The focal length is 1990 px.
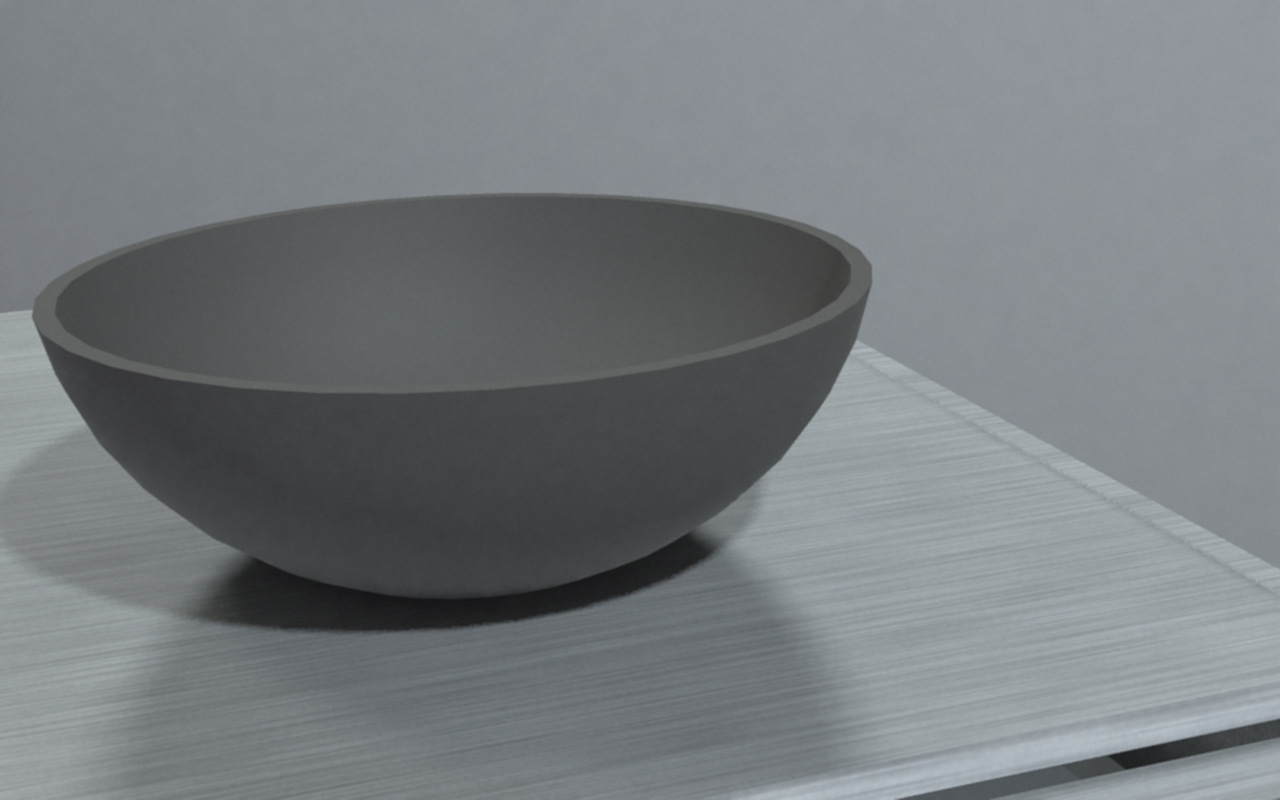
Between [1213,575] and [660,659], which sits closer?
[660,659]

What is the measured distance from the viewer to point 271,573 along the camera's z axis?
284 millimetres

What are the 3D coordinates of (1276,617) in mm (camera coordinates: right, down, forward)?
(83, 28, 261)

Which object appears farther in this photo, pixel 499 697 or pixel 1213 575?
pixel 1213 575

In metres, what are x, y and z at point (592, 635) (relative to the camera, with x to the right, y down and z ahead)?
(-0.006, 0.031, 0.261)

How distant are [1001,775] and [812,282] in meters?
0.096

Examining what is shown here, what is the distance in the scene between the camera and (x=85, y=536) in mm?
300

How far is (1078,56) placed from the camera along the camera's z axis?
254.7 cm

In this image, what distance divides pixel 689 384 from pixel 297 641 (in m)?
0.064

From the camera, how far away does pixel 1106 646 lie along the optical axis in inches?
9.97

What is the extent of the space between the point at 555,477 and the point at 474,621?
1.37 inches

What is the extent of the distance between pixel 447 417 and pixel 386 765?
0.133 feet

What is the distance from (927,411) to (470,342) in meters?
0.081

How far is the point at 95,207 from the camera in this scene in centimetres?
331.0

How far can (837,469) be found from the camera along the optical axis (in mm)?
321

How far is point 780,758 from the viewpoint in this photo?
0.743 ft

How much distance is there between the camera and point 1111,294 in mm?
2614

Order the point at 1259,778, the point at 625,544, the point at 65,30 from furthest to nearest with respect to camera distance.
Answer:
the point at 65,30
the point at 625,544
the point at 1259,778

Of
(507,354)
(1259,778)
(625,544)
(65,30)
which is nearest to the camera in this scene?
(1259,778)

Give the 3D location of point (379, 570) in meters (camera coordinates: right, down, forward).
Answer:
(-0.033, 0.022, 0.255)

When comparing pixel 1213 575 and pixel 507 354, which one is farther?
pixel 507 354

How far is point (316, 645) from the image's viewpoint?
260 mm
